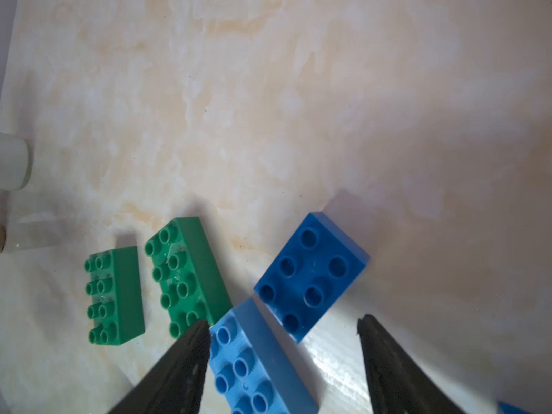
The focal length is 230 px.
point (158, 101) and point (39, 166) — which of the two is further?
point (39, 166)

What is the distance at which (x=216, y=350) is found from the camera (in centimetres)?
13.1

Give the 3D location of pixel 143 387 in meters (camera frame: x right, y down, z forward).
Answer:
(-0.036, 0.046, 0.065)

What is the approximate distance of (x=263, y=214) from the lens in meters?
0.143

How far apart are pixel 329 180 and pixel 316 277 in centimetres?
4.9

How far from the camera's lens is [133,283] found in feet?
0.620

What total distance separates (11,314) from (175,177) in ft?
1.074

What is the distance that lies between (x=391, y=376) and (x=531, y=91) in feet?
0.376

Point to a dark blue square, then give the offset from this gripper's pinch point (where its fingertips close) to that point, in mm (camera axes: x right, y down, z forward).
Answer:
(309, 276), offset (11, -19, 10)

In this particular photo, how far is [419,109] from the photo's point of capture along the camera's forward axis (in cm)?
10.6

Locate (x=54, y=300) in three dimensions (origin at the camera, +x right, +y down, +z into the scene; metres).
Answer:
(-0.235, 0.093, 0.259)

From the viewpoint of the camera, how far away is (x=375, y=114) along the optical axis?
115 millimetres

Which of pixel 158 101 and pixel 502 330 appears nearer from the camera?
pixel 502 330

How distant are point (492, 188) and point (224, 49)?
17.3 centimetres

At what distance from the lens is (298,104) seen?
0.135 metres

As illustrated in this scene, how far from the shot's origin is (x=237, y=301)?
150 millimetres

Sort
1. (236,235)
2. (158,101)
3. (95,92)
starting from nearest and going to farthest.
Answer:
(236,235) < (158,101) < (95,92)

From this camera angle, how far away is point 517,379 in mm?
88
